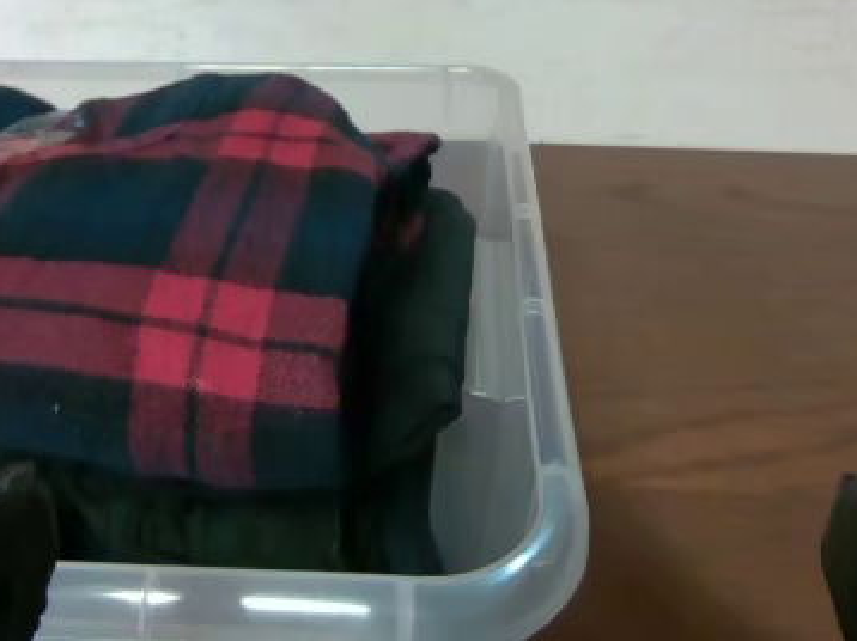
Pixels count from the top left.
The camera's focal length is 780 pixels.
Operator: Horizontal alignment with the plaid shirt at pixel (61, 288) requires moving which way, left or right?
Robot: left
Operator: Please tell me if, in the camera image, the end effector must shift up or down to be aimed at the container at pixel (147, 620).
Robot: down
Operator: The container at pixel (147, 620), left or right of the fingertips, and how much?
Robot: 4.9 cm left
Operator: Along the approach axis only, how far from the fingertips to the plaid shirt at pixel (61, 288)?
Robot: ~9.0 cm
